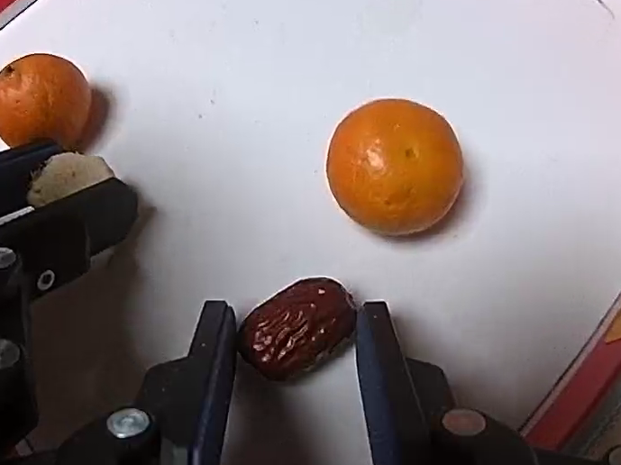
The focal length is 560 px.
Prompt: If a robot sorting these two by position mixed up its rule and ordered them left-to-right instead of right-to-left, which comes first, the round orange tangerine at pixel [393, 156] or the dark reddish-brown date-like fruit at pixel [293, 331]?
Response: The dark reddish-brown date-like fruit.

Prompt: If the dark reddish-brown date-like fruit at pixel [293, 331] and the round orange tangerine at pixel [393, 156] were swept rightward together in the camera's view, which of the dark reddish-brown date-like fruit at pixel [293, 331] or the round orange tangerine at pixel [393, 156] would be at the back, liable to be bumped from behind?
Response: The dark reddish-brown date-like fruit.

